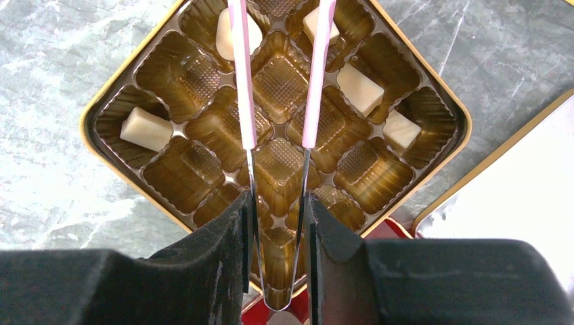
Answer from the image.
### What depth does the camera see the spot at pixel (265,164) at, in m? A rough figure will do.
0.23 m.

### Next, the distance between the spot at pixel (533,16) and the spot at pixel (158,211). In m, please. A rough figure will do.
0.33 m.

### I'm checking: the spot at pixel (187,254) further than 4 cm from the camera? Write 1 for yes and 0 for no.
1

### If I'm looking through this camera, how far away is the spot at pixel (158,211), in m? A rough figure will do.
0.25 m.

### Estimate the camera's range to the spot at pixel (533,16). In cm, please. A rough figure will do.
22 cm.

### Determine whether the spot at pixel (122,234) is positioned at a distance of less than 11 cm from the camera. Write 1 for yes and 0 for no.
0

